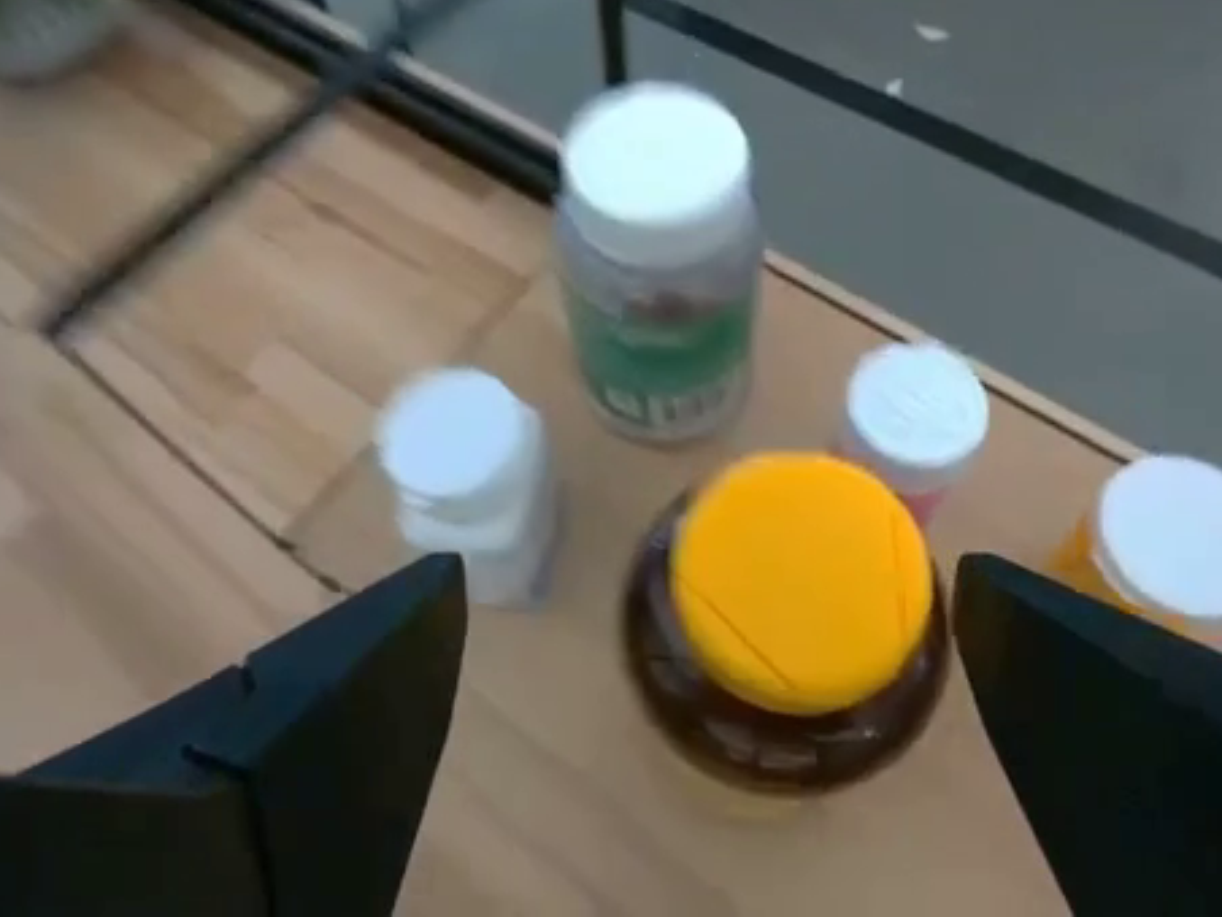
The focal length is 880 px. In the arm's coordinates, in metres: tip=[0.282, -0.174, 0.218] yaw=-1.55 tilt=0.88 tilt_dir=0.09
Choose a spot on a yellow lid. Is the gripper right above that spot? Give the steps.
Yellow lid: pixel (801, 593)
Where the gripper would land: (719, 687)
Error right in the picture ≈ 0.014 m
Error up in the picture ≈ 0.015 m
Picture right, in the arm's axes = (cos(yaw), sin(yaw)) = (cos(-1.55), sin(-1.55)) = (0.021, -1.000)
Picture up, in the arm's axes = (-sin(yaw), cos(yaw)) = (1.000, 0.021)
Move = error right × picture right + error up × picture up = 0.014 × (0.021, -1.000) + 0.015 × (1.000, 0.021) = (0.015, -0.014) m
New position = tip + move = (0.282, -0.174) + (0.015, -0.014) = (0.297, -0.188) m
Distance to move = √(0.015² + (-0.014)²) = 0.021 m
Lined up (within 0.02 m)? 0.021 ≥ 0.02, so no
